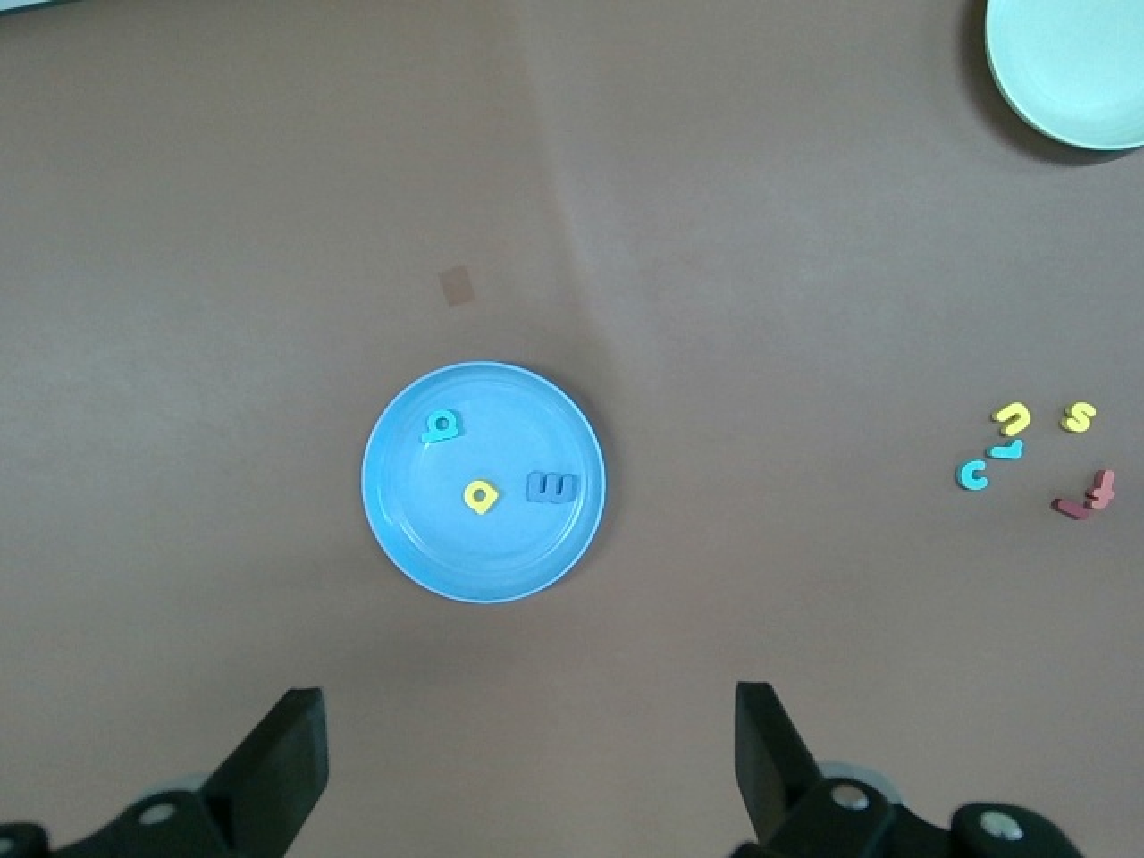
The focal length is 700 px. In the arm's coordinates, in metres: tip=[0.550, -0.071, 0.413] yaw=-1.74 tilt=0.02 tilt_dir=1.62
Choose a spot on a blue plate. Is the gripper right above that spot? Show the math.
Blue plate: pixel (537, 546)
Spot straight below the gripper: (577, 465)
Error right in the image ~ -0.036 m
Error up in the image ~ -0.068 m
Image right, in the arm's axes = (cos(yaw), sin(yaw)) = (cos(-1.74), sin(-1.74)) = (-0.168, -0.986)
Image up, in the arm's axes = (-sin(yaw), cos(yaw)) = (0.986, -0.168)
Move = error right * image right + error up * image up = -0.036 * (-0.168, -0.986) + (-0.068) * (0.986, -0.168) = (-0.061, 0.047) m
Goal = tip + move = (0.550, -0.071) + (-0.061, 0.047) = (0.489, -0.024) m
Length of the move = sqrt((-0.061)**2 + 0.047**2) = 0.077 m
Lined up (within 0.02 m)? 0.077 >= 0.02, so no
